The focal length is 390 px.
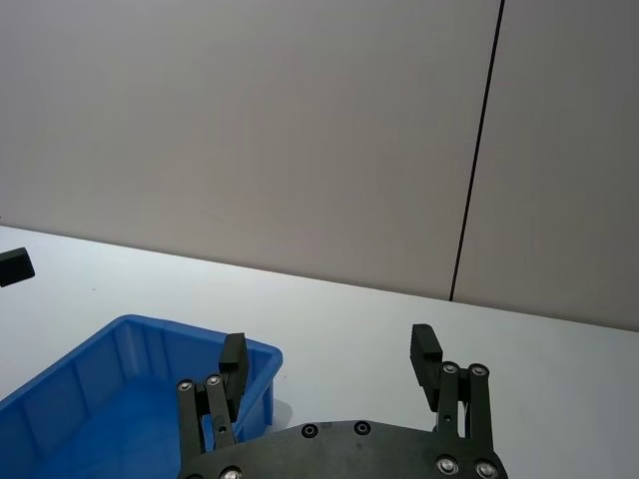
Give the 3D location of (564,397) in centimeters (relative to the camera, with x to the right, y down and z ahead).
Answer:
(25.8, 16.5, 40.7)

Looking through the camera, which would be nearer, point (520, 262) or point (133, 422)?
point (133, 422)

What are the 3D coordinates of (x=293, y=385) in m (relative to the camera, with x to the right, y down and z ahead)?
(-0.026, 0.154, 0.415)

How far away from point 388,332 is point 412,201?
0.591 ft

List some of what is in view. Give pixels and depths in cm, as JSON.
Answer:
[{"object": "box", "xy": [101, 383], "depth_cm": 36.9}]

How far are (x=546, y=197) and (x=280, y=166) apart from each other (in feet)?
1.16

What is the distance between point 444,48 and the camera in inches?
18.14

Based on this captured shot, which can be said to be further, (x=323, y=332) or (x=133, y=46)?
(x=133, y=46)

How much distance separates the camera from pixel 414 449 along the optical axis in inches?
3.77

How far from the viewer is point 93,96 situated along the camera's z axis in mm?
611

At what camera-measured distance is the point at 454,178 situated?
0.51 meters

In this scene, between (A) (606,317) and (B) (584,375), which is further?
(A) (606,317)

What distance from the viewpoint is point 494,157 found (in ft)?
1.60

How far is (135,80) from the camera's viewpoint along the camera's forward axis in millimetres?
583

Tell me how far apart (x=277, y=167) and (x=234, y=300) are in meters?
0.20

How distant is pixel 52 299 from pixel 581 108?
71.4 cm

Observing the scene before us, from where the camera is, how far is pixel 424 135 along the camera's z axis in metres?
0.50

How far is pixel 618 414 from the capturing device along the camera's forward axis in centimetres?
38.7
